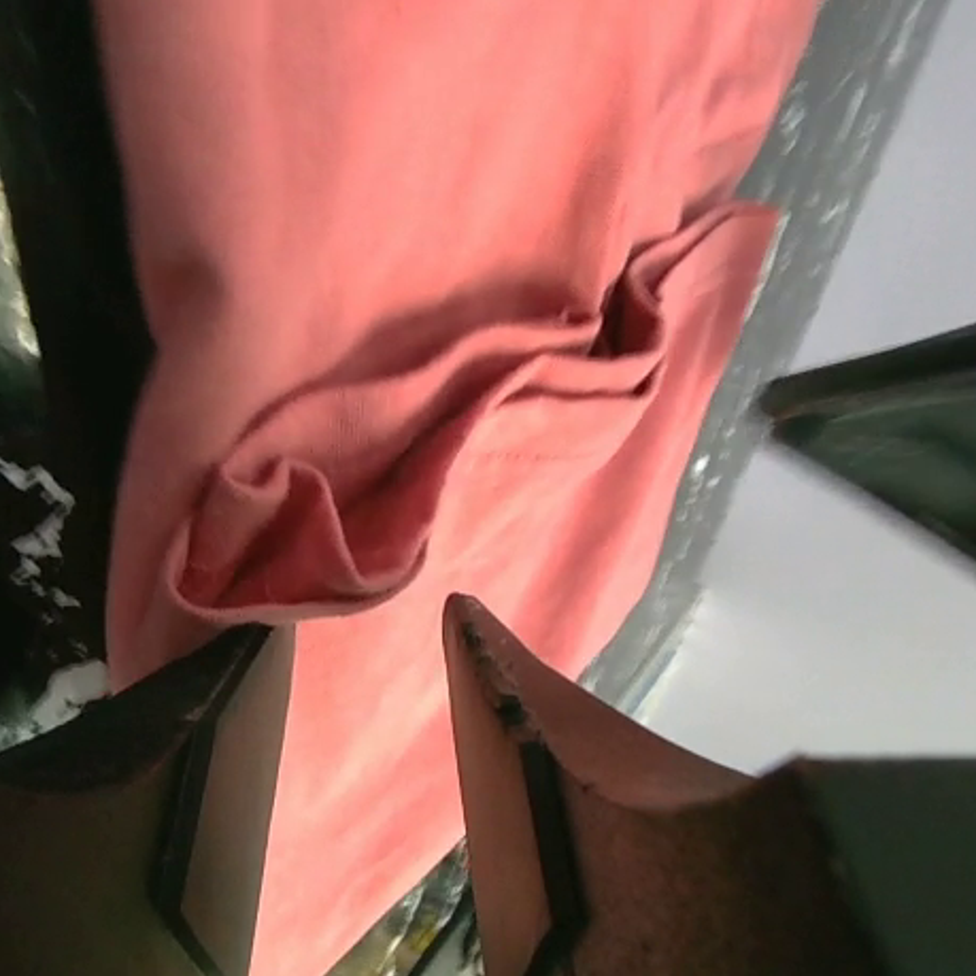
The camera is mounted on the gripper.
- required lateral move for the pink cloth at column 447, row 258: right
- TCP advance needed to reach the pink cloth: 32 mm
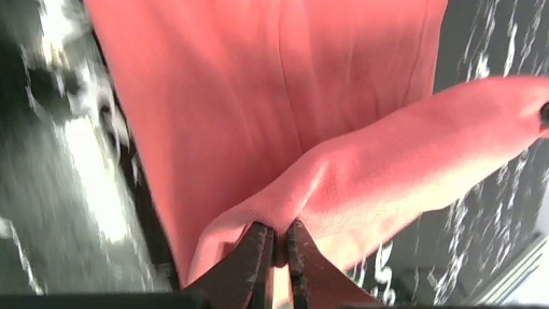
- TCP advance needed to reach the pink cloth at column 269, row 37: 113 mm
